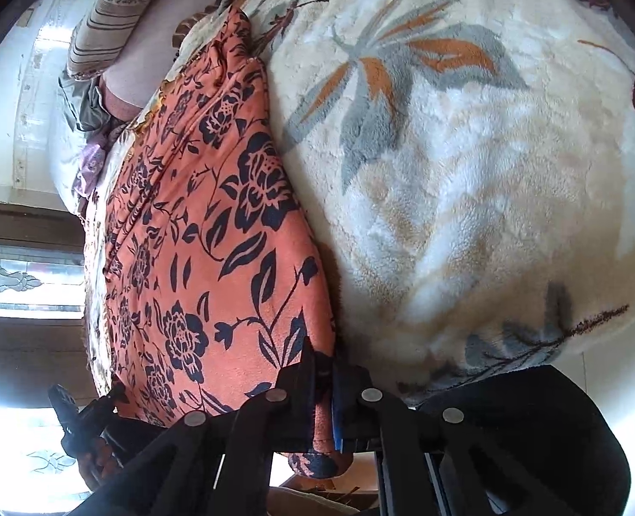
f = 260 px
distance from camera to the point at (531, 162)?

2.9 inches

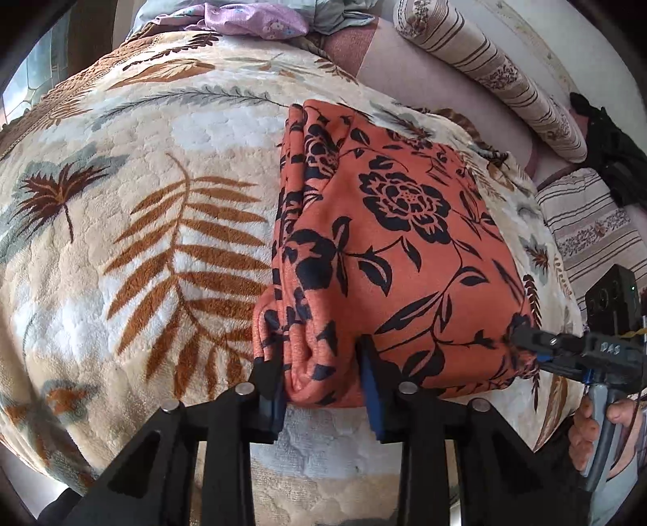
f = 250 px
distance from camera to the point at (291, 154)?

6.1 inches

